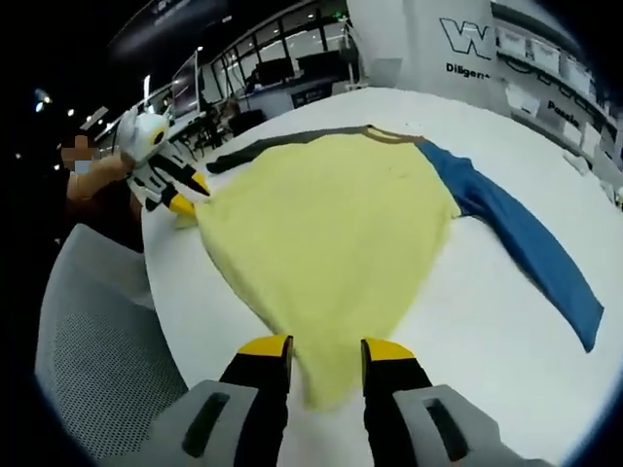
the point at x=323, y=204 camera range: 9.7 inches.
camera distance the point at x=377, y=100 minus the point at x=481, y=258: 17.9 inches.
the point at x=342, y=330 observed depth: 5.9 inches.
distance from camera to the point at x=263, y=83: 79.7 inches.
closer to camera (the point at x=433, y=244 vs the point at x=473, y=136): The point at x=433, y=244.
Euclidean distance the point at x=377, y=100 to the point at x=263, y=83: 92.2 inches.
